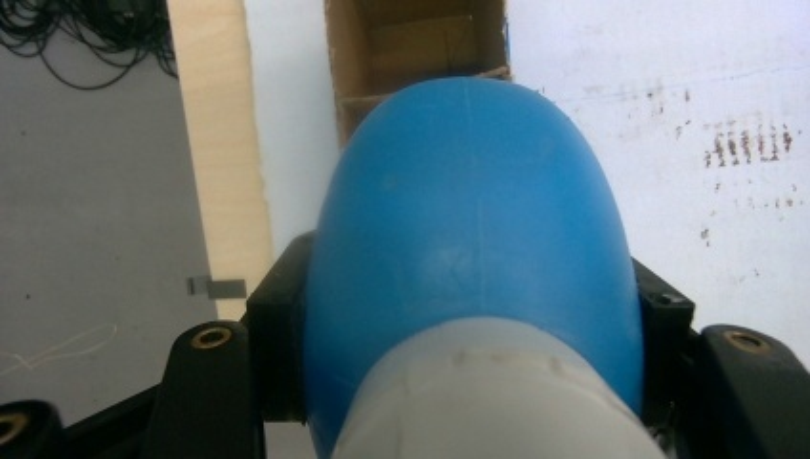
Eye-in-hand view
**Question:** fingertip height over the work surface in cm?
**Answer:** 29.9

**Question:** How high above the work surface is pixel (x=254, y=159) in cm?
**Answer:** 0.0

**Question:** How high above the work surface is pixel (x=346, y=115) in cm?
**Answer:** 17.1

